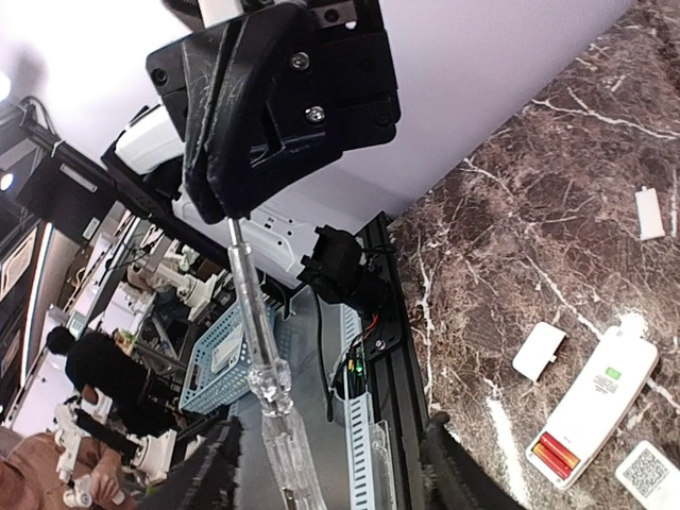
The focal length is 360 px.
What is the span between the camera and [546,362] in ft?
0.938

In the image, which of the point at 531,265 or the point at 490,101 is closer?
the point at 531,265

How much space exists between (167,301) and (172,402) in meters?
1.063

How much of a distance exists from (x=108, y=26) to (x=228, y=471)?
0.684 m

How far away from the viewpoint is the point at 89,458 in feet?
2.314

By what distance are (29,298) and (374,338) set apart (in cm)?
477.4

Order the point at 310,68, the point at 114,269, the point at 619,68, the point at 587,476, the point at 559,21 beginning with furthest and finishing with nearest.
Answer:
the point at 114,269 > the point at 559,21 > the point at 619,68 > the point at 587,476 > the point at 310,68

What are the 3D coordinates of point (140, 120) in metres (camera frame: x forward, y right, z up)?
(0.372, -0.224, 0.160)

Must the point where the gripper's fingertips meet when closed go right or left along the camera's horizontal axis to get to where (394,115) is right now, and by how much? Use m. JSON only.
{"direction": "right", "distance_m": 0.027}

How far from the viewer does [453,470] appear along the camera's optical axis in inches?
2.72

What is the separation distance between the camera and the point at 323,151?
0.433 feet

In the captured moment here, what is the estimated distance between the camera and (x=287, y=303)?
2.637 feet

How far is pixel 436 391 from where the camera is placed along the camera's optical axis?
0.382m

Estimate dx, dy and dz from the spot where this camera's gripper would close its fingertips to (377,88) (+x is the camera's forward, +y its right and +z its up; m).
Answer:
(0.044, 0.019, 0.120)

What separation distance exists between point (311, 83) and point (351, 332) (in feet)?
1.590

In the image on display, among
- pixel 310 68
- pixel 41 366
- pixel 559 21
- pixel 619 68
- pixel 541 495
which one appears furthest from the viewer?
pixel 41 366

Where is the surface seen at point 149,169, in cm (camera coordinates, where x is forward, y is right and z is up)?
(40.3, -22.3, 10.6)

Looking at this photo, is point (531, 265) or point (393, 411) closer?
point (531, 265)

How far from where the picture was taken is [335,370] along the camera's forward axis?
0.540 metres

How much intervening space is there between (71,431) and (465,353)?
0.952 m

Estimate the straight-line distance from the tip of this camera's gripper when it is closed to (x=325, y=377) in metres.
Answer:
0.480

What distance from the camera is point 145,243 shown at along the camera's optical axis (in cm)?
85.0

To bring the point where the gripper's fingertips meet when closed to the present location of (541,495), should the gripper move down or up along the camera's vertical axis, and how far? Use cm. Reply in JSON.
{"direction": "down", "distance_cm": 15.0}

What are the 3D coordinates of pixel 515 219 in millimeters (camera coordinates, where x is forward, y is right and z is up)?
(421, 237, 46)

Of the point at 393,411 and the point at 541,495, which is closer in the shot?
the point at 541,495

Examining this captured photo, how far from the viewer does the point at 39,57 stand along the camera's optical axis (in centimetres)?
46.8

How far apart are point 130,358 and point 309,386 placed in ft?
7.696
